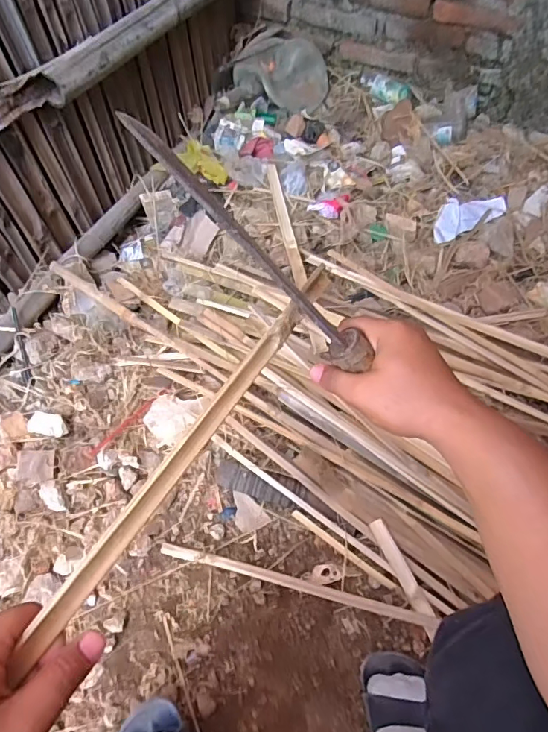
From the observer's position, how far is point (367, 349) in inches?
14.61

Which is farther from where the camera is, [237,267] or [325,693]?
[237,267]

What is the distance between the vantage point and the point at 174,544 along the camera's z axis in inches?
29.68

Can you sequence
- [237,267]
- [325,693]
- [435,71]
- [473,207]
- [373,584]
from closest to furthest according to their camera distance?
[325,693] < [373,584] < [237,267] < [473,207] < [435,71]

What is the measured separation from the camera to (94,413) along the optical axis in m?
0.836

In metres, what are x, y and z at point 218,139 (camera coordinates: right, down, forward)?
(-0.142, -0.581, 1.223)

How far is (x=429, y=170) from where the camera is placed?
3.786 feet

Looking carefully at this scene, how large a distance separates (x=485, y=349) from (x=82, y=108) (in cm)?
89.2

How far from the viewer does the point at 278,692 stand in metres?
0.654

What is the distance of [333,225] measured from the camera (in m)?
1.047

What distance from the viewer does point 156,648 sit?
682mm

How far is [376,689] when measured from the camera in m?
0.624

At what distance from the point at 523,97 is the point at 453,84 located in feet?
0.577

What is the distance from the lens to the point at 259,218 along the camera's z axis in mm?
1090

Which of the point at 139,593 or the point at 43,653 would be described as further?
the point at 139,593

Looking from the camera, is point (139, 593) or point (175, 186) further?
point (175, 186)

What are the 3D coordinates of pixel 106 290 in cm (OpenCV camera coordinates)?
(-34.2, -15.5, 97.7)

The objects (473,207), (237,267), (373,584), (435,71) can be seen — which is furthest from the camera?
(435,71)

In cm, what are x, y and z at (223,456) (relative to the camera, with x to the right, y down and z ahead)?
(-8.6, 15.5, 81.8)

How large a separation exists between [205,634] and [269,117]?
4.022 feet

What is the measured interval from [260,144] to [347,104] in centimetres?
26.8

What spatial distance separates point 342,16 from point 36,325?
44.12 inches

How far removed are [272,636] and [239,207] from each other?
34.49 inches
